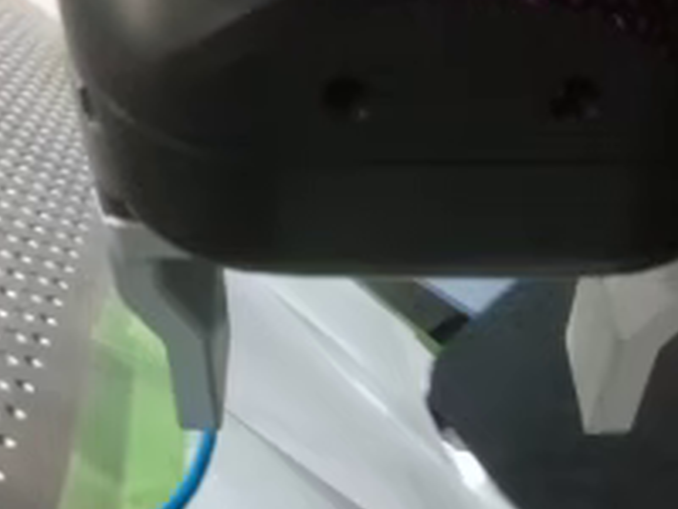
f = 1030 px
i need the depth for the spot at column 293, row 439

Roughly 54.5 cm.

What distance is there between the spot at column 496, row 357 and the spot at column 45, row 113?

Roughly 42.4 cm.

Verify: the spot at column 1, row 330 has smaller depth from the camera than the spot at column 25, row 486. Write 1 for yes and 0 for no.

0

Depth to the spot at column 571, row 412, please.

Roughly 79.3 cm.

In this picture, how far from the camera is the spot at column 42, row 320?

Roughly 44.0 cm.

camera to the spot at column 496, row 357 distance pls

Roughly 87.4 cm.

